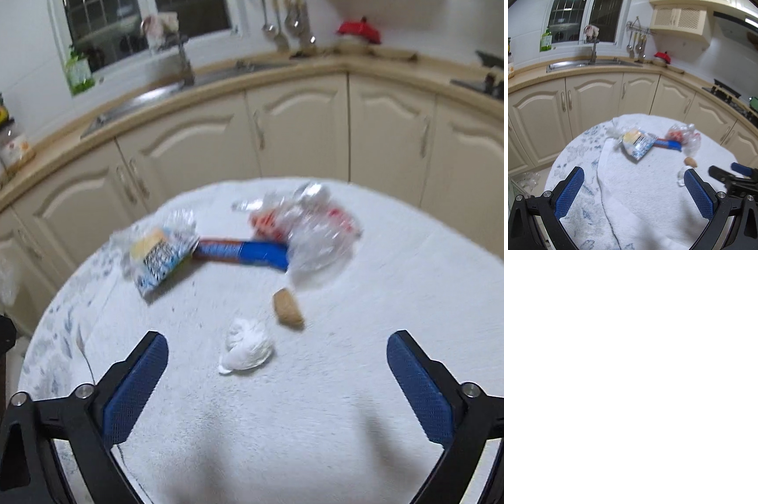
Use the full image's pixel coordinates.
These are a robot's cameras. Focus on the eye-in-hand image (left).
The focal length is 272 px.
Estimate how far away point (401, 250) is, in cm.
25.5
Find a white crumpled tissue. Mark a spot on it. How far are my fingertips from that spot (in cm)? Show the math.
Where the fingertips would meet: at (276, 328), depth ≈ 12.9 cm
White crumpled tissue: at (247, 346), depth ≈ 18.3 cm
Forward = object depth − fingertip depth = 18.3 − 12.9 = 5.4 cm
Right of the fingertips ≈ -2.1 cm
Down from the fingertips ≈ 2.8 cm
Straight-line distance = √(forward² + right² + down²) = √(5.4² + (-2.1)² + 2.8²) = 6.4 cm
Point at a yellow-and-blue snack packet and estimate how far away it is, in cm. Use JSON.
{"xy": [161, 255], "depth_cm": 25.5}
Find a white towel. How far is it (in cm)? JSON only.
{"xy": [325, 407], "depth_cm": 16.7}
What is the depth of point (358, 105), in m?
0.874
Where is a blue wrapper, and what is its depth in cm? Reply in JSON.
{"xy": [245, 253], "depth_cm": 26.7}
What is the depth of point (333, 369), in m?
0.186
